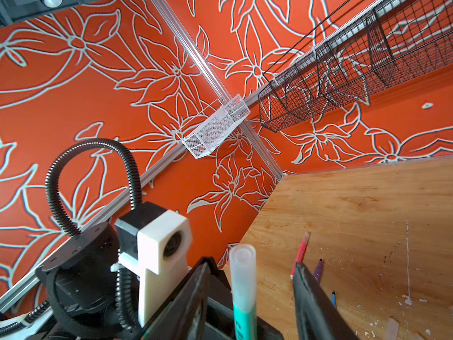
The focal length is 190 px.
**Question:** how far sideways is the cap at (243, 273) from the tool tip
Answer in mm.
**Answer:** Roughly 4 millimetres to the left for the cap at (243, 273).

**Question:** Tell me the along-axis distance from the gripper's tips to the cap at (243, 273). Answer in mm.
**Answer:** 8 millimetres.

**Question:** What vertical offset, in the gripper frame, lies between the cap at (243, 273) and the gripper's approach axis in mm?
**Answer:** Target offset 13 millimetres down.

